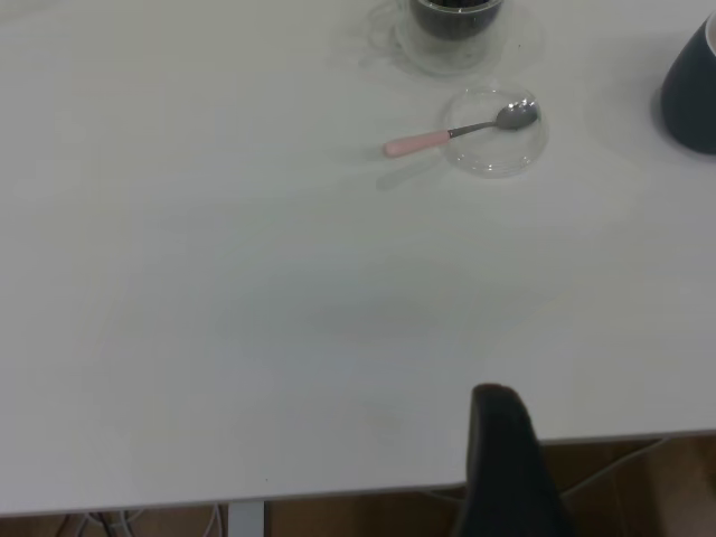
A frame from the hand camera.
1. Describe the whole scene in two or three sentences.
A mostly empty white table holds a few items near its far side, including a clear glass cup with dark contents, a small clear dish with a spoon resting on it, and a dark rounded container at the right edge. A dark, blurry object, probably part of the gripper, pokes in from the bottom. Below the table's edge, some cables can be seen against a brown floor.
2. What's the extra depth of the surface at (619,166) beyond the surface at (149,508), in meters? A rough figure will do.
0.09 m
3. Find the distance between the surface at (386,297) and the camera. Answer in meters. A rough figure will do.
0.51 m
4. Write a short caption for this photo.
Tableware on a white table
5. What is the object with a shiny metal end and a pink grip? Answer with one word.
Spoon
